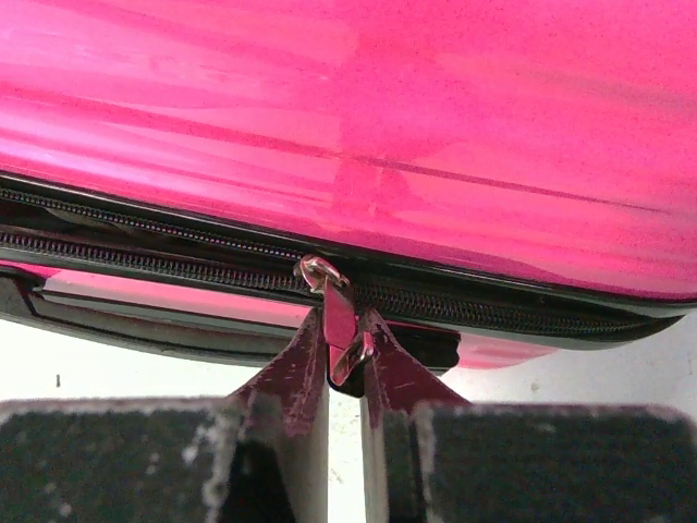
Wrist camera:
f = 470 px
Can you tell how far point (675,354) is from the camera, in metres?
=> Roughly 0.295 m.
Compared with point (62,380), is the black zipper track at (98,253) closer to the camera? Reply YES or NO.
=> YES
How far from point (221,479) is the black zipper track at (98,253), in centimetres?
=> ~12.5 cm
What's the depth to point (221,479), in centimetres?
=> Close to 3.4 cm.
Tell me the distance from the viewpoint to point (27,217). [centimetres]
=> 13.8 cm or so.
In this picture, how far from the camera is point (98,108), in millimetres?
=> 111 mm from the camera.
